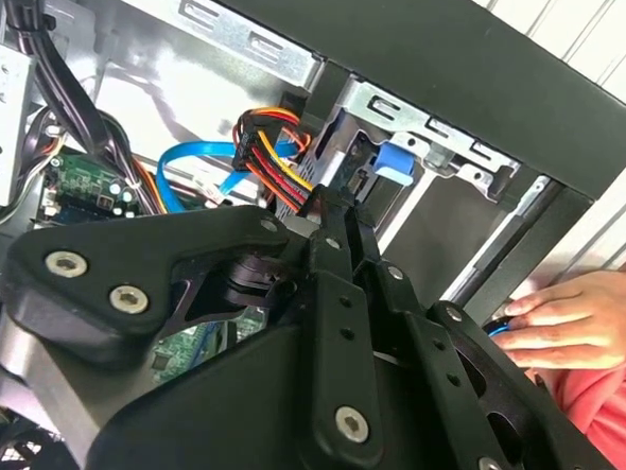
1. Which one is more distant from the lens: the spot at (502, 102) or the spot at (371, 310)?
Of the pair the spot at (502, 102) and the spot at (371, 310), the one farther out is the spot at (502, 102).
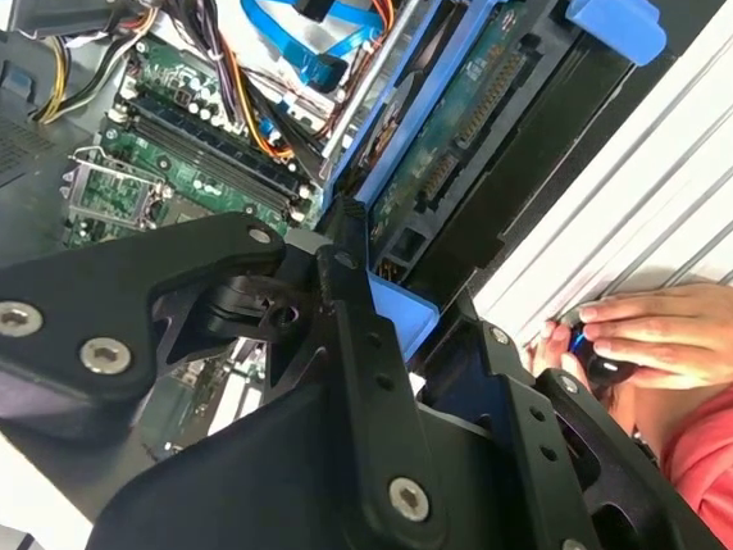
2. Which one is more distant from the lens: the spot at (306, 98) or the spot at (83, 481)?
Of the pair the spot at (306, 98) and the spot at (83, 481), the one farther out is the spot at (306, 98).
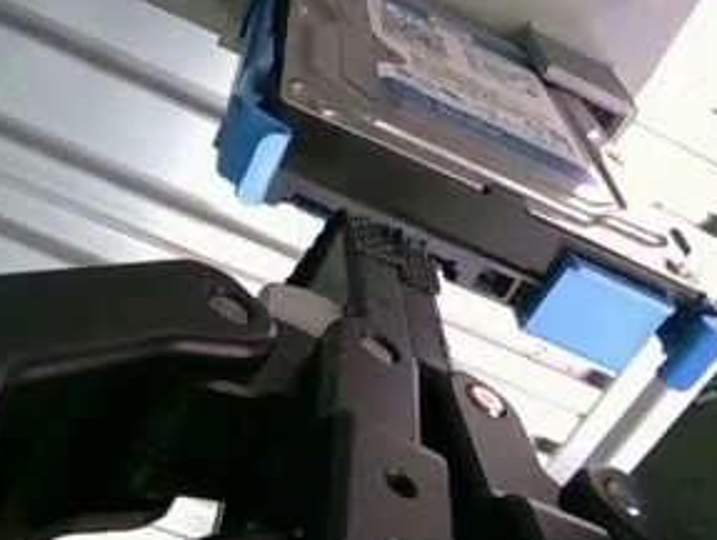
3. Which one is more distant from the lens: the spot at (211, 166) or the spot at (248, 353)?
Of the pair the spot at (211, 166) and the spot at (248, 353), the one farther out is the spot at (211, 166).
